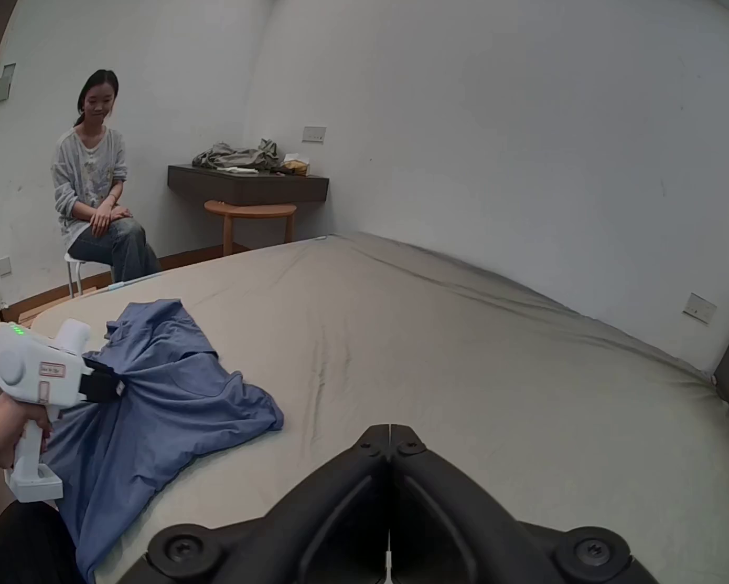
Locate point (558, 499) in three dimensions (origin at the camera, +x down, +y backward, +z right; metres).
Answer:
(0.325, -0.322, 0.296)

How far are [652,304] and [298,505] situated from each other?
1.475 meters

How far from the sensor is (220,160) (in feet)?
4.921

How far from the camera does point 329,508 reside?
0.062 m

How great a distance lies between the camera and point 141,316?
0.543 metres

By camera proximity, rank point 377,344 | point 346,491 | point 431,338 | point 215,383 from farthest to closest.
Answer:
point 431,338 → point 377,344 → point 215,383 → point 346,491

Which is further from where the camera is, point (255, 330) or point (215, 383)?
point (255, 330)

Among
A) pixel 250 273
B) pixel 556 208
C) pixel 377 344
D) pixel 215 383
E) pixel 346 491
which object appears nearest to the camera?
pixel 346 491

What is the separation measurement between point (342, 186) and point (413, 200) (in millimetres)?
447

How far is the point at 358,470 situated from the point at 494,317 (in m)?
0.906

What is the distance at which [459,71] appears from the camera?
3.591 ft

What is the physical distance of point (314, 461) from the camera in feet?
1.224

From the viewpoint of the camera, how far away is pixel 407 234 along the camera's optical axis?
147.3cm

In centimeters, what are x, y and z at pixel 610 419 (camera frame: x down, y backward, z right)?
(29.5, -48.6, 56.3)

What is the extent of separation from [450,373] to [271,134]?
6.338 ft

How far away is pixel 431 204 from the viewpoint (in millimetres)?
1360

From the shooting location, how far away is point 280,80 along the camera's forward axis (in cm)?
166.6

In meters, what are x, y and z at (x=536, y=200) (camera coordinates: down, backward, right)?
(-0.394, -1.081, 0.718)

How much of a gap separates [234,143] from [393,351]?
6.921ft

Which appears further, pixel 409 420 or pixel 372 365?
pixel 372 365

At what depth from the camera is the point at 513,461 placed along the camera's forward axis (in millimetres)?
396

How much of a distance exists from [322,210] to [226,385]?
1.452 m

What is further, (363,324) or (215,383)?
(363,324)
